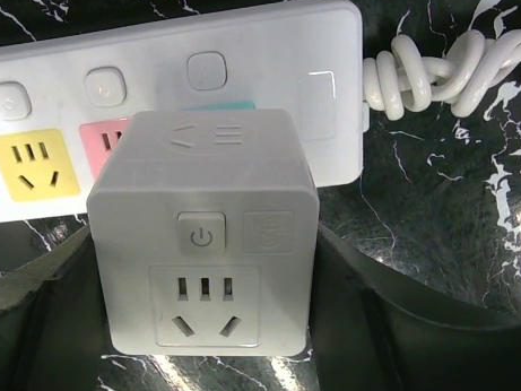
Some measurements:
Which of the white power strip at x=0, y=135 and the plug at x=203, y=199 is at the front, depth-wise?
the plug
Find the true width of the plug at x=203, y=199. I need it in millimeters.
58 mm
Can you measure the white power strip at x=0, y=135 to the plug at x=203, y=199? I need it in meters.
0.124 m
